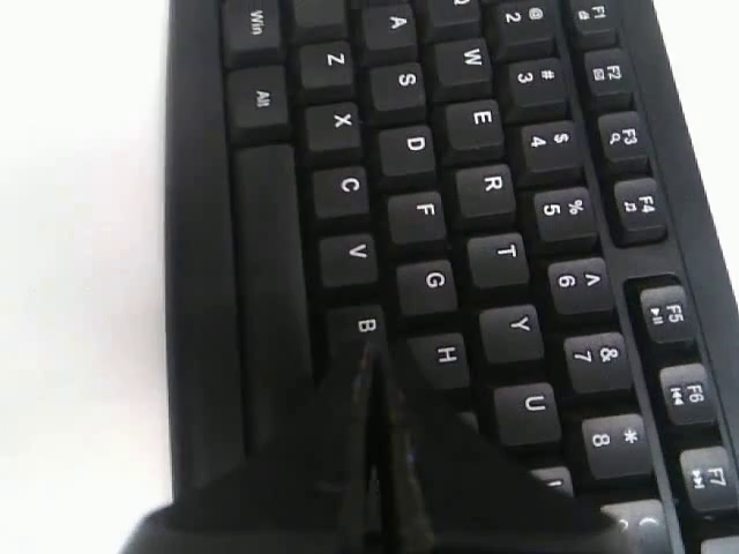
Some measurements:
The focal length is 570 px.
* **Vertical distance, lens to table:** 16.2cm
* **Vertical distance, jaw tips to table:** 3.7cm
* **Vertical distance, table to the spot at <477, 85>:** 2.0cm
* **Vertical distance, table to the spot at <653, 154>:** 2.0cm
